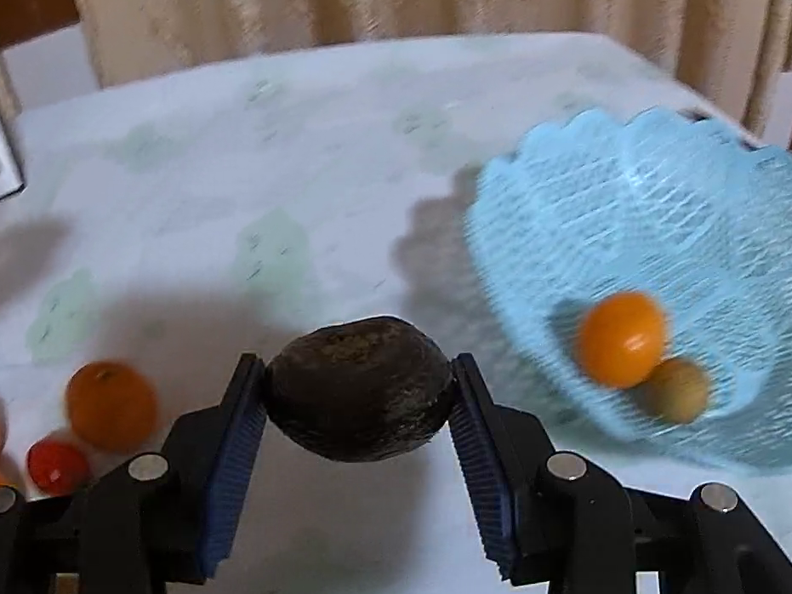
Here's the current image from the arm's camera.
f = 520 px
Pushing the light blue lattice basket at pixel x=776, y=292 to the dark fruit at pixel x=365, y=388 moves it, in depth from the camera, closer
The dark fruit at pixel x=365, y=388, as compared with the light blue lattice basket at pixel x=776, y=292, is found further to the left in the image.
